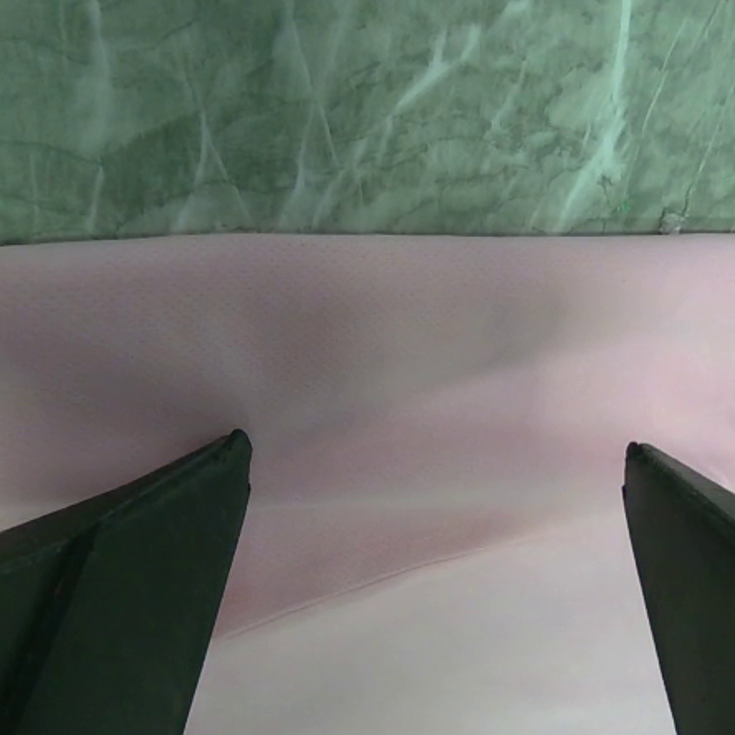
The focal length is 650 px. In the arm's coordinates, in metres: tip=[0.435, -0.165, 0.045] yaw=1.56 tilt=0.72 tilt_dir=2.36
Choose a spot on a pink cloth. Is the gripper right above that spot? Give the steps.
Pink cloth: pixel (442, 396)
Spot straight below the gripper: (382, 406)
Gap right in the picture ≈ 0.018 m
Gap up in the picture ≈ -0.001 m
Picture right, in the arm's axes = (cos(yaw), sin(yaw)) = (cos(1.56), sin(1.56)) = (0.011, 1.000)
Picture up, in the arm's axes = (-sin(yaw), cos(yaw)) = (-1.000, 0.011)
Move = gap right × picture right + gap up × picture up = 0.018 × (0.011, 1.000) + (-0.001) × (-1.000, 0.011) = (0.001, 0.018) m
New position = tip + move = (0.435, -0.165) + (0.001, 0.018) = (0.436, -0.147) m
Distance to move = √(0.001² + 0.018²) = 0.018 m
Lined up (within 0.02 m)? 0.018 < 0.02, so yes
